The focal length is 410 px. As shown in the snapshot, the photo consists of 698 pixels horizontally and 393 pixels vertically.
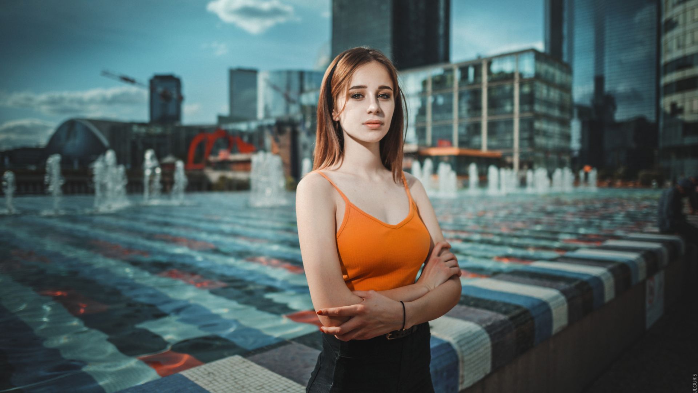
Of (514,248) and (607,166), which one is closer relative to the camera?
(514,248)

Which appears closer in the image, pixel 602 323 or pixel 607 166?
pixel 602 323

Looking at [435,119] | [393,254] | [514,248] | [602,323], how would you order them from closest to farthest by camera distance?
[393,254] → [602,323] → [514,248] → [435,119]

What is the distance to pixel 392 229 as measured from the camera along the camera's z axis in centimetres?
97

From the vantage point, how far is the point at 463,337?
1593 mm

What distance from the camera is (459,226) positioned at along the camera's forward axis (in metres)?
8.24

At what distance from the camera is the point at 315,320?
2.90m

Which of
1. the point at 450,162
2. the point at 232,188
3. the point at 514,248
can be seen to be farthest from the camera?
the point at 450,162

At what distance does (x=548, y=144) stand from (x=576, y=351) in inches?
1904

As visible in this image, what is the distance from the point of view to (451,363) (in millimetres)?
1461

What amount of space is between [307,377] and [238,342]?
1.31 meters

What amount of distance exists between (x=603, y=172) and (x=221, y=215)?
3533 cm

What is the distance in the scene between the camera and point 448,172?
36844mm

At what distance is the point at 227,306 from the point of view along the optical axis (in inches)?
130

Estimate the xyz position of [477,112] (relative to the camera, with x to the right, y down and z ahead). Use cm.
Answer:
(1458, -958, 4703)

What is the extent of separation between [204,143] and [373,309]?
5460 centimetres

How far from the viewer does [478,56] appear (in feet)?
154

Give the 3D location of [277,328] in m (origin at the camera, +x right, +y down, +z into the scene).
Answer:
(-0.48, 0.88, 2.75)

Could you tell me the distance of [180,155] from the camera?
52.8 meters

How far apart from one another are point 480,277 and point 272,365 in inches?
121

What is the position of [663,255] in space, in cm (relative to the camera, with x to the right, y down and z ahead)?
(273, 51, 358)

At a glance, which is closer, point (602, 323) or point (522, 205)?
point (602, 323)

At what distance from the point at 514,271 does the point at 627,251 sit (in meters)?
1.35
